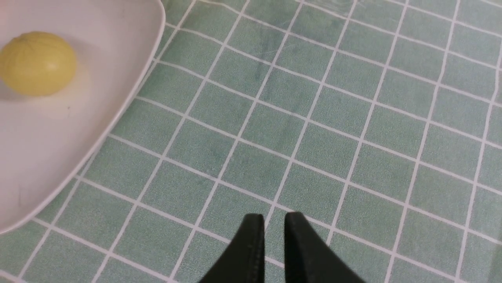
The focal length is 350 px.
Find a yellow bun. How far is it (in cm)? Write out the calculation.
Pixel: (37, 63)
Endpoints: (38, 31), (38, 96)
Size in pixels = 96 − 31 = 65 px
True size ≈ 5.1 cm
Distance = focal length × true size ÷ size in pixels = 350 × 5.1 ÷ 65 = 27.5 cm
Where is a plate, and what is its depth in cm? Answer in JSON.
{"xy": [47, 138], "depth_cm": 29.1}
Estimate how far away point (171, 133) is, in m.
0.30
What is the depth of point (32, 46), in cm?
27.3
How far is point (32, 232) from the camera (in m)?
0.27
